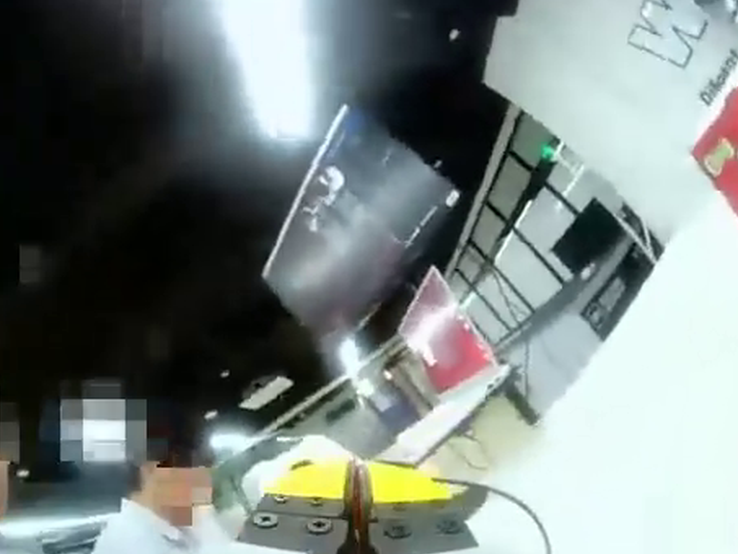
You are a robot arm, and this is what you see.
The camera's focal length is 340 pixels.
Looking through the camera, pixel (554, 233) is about 370 centimetres away.
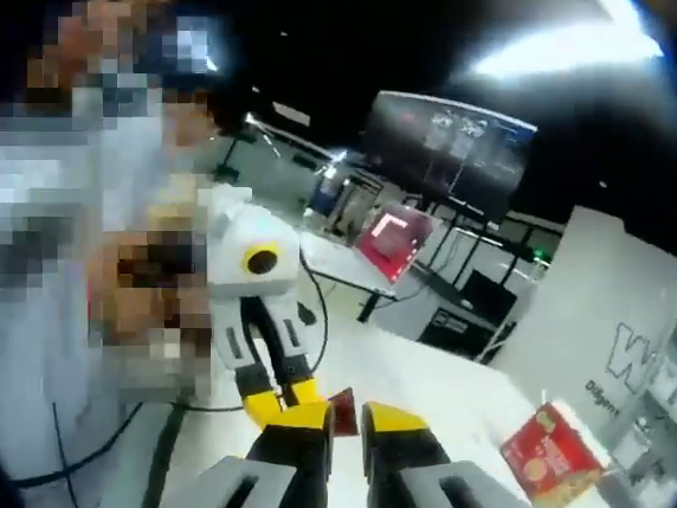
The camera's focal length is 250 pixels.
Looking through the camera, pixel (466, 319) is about 217 centimetres away.
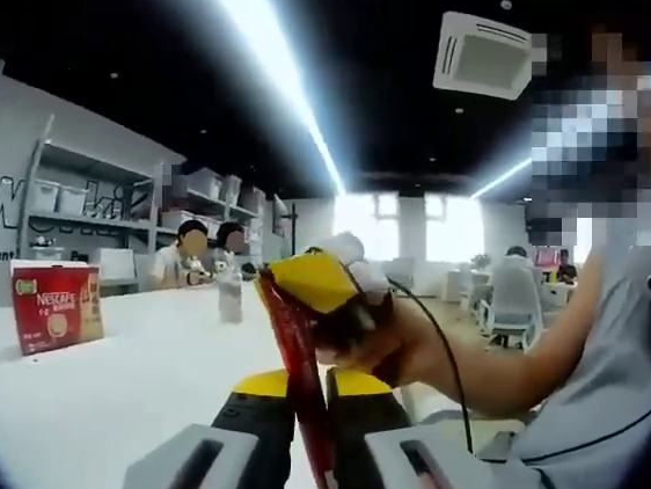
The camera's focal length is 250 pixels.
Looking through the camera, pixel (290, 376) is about 9 centimetres away.
